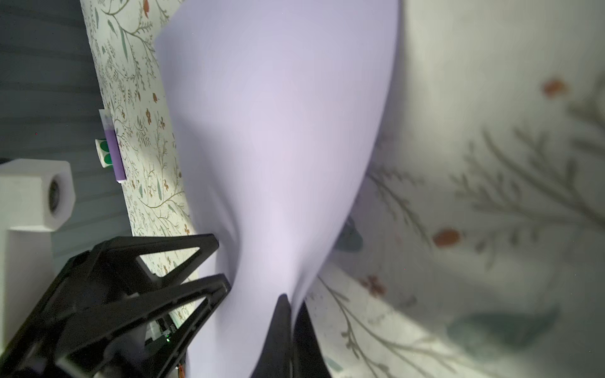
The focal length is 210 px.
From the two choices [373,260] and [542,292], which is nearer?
[542,292]

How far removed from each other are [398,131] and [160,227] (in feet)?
1.18

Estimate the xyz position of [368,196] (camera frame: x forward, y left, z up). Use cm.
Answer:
(8.8, -3.1, -0.4)

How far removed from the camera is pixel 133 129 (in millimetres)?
317

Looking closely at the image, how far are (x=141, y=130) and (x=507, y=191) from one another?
35.5cm

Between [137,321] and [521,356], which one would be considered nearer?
[521,356]

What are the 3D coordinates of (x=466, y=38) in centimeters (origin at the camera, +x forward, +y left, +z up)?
(5.8, -4.8, 3.8)

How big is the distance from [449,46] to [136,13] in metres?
0.28

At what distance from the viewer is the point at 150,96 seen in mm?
236

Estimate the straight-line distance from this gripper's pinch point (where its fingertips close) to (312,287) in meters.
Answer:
0.03

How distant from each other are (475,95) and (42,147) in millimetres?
674

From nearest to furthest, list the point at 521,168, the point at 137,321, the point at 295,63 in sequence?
the point at 521,168 → the point at 295,63 → the point at 137,321

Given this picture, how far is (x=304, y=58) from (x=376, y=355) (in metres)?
0.13

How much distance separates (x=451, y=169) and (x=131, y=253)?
19.2 cm

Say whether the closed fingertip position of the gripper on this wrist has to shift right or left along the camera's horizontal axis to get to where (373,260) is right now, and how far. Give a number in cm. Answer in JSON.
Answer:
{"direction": "right", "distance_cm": 3.5}

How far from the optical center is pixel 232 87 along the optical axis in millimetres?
109

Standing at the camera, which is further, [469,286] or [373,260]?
[373,260]

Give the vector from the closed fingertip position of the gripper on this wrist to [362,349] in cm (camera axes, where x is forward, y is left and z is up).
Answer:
(1.3, -3.5, -2.7)

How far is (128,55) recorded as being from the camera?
25.9 cm

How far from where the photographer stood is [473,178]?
64 mm

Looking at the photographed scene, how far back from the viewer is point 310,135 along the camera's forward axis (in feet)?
0.29

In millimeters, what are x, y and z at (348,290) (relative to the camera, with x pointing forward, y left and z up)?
(106, -28, -49)

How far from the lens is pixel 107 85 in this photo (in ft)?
1.22

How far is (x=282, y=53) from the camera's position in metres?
0.08

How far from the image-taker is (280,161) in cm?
10.0

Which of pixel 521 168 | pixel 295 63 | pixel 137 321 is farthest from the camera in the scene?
pixel 137 321

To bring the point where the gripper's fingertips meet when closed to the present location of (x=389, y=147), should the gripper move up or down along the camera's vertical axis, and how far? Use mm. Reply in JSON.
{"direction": "up", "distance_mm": 64}
